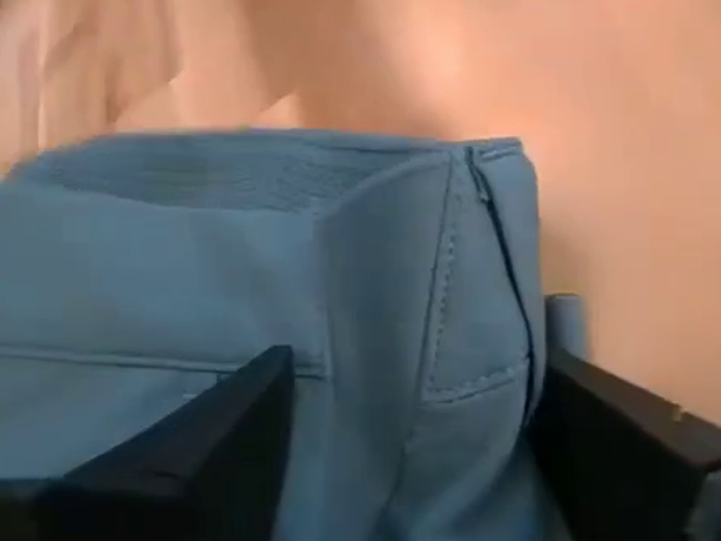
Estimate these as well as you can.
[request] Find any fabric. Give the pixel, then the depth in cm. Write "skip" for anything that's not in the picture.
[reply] (457,308), 10.2 centimeters
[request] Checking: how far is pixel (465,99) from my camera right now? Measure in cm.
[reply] 13.1 centimeters
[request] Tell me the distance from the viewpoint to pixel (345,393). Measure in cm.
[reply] 11.4 centimeters
